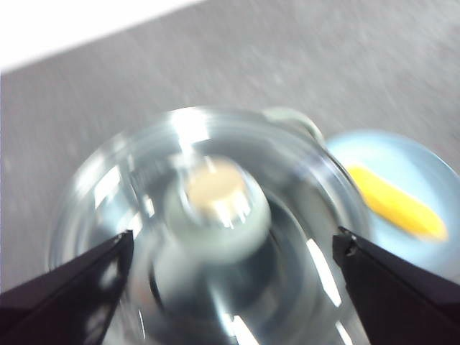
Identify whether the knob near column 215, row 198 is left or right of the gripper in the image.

Left.

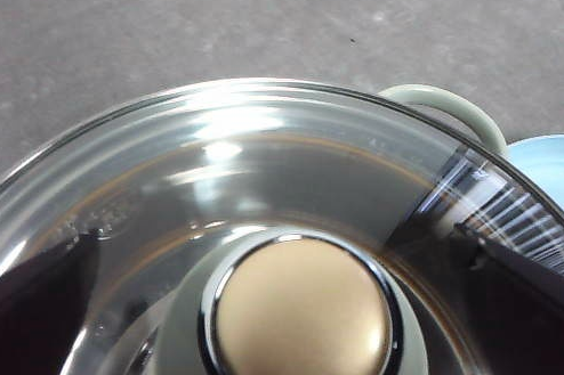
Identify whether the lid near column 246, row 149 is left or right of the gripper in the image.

Left.

